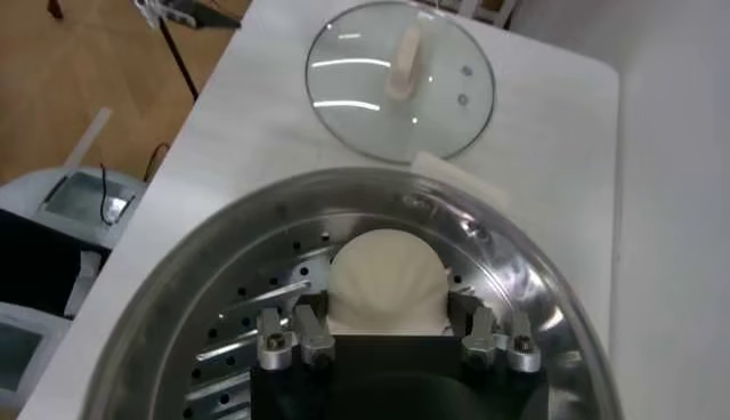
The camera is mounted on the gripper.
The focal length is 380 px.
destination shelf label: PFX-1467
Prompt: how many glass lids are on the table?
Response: just one

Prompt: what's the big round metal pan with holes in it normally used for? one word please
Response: steaming

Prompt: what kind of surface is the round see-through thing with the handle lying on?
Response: it's lying on a plain white tabletop.

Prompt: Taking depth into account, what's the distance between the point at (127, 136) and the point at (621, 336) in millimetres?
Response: approximately 1547 mm

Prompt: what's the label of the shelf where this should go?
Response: it should go to the shelf labelled PFX-1467.

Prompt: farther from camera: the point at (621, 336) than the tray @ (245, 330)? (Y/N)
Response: Y

